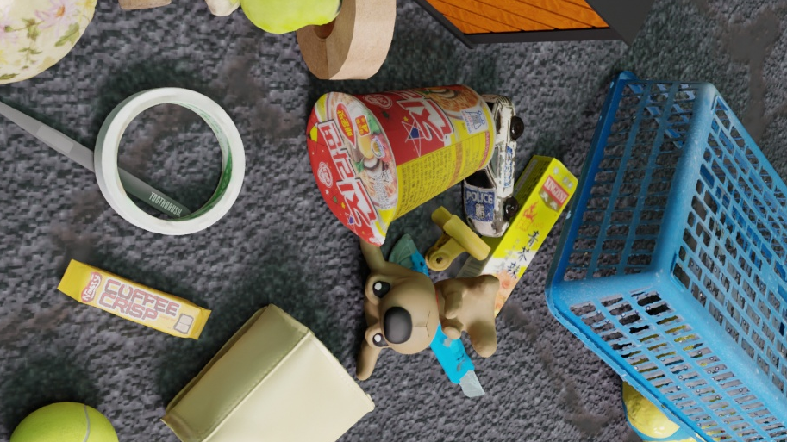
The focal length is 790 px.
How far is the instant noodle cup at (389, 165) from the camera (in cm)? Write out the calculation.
Endpoints: (306, 147), (494, 147)
True size ~ 13.5 cm
Apparent size = 494 - 306 = 188 px
Depth = focal length * true size / apparent size = 790 * 13.5 / 188 = 56.7 cm
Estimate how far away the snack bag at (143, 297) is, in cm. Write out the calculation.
Endpoints: (62, 276), (204, 327)
True size ~ 10.0 cm
Apparent size = sqrt((204 - 62)**2 + (327 - 276)**2) = 151 px
Depth = focal length * true size / apparent size = 790 * 10.0 / 151 = 52.3 cm
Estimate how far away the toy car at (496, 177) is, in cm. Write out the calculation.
Endpoints: (498, 94), (486, 236)
True size ~ 11.4 cm
Apparent size = sqrt((498 - 486)**2 + (236 - 94)**2) = 143 px
Depth = focal length * true size / apparent size = 790 * 11.4 / 143 = 63.0 cm
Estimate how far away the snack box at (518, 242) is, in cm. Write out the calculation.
Endpoints: (577, 180), (496, 310)
True size ~ 13.2 cm
Apparent size = sqrt((577 - 496)**2 + (310 - 180)**2) = 153 px
Depth = focal length * true size / apparent size = 790 * 13.2 / 153 = 68.2 cm
